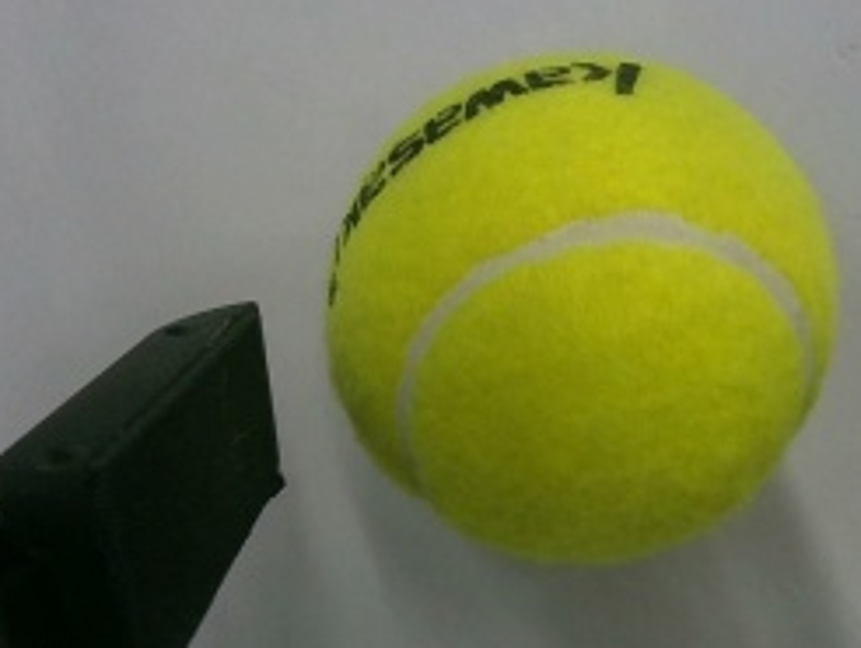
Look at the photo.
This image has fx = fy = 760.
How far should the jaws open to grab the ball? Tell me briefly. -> I'd put it at 5.7 cm.
